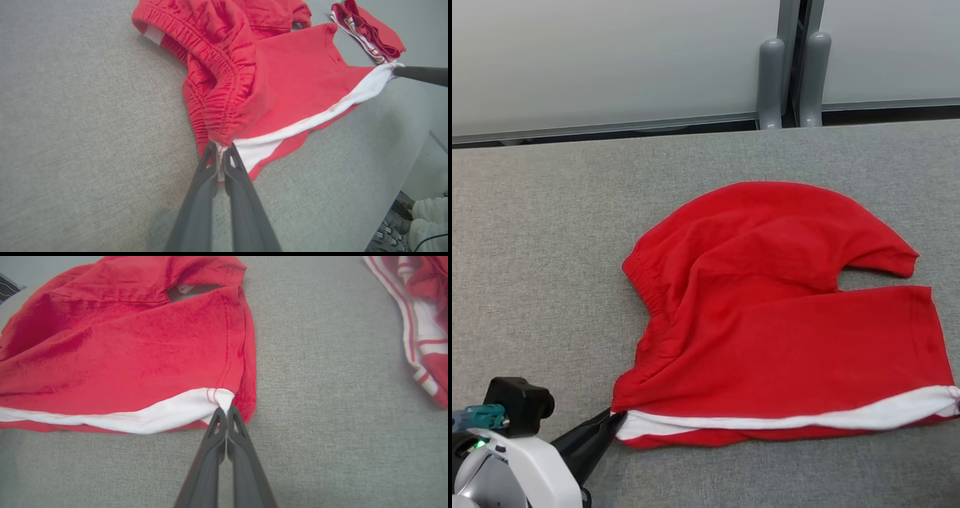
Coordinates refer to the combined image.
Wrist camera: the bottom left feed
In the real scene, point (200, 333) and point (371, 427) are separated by 15.6 centimeters, point to point.
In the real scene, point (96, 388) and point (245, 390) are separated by 15.3 centimeters, point to point.
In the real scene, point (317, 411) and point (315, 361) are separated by 4.2 centimeters, point to point.
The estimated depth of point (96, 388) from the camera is 17.7 centimeters.
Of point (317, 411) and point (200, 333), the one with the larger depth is point (200, 333).
